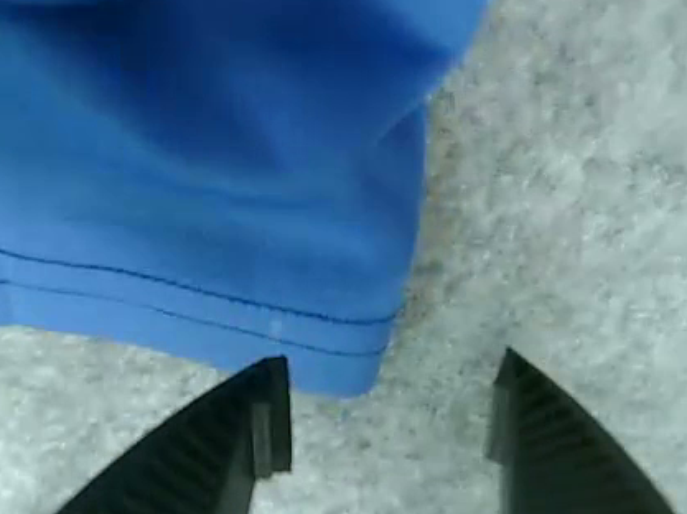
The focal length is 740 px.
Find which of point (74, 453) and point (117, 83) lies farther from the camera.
point (74, 453)
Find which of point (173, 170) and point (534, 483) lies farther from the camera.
point (173, 170)
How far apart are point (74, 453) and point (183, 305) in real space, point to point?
5.7 cm
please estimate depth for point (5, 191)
13.2 cm
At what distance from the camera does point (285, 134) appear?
12.5 cm
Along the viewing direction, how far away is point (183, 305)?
14.1 cm
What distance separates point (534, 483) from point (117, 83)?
8.9 cm
